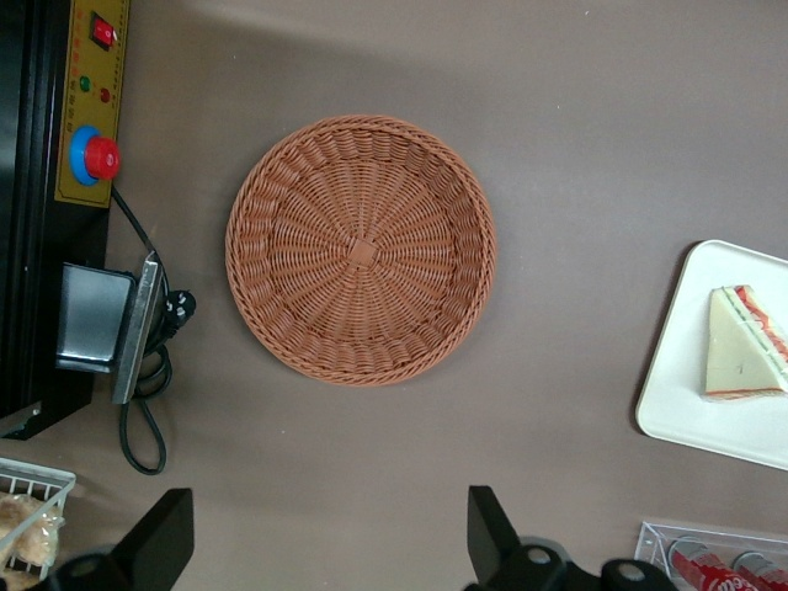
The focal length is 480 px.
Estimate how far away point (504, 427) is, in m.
0.60
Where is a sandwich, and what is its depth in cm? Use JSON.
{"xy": [747, 347], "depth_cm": 55.7}
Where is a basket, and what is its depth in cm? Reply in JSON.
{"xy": [360, 245], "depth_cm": 54.5}
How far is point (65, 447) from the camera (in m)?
0.56
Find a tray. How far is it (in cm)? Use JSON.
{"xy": [745, 430], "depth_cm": 63.1}
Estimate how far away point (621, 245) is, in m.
0.59
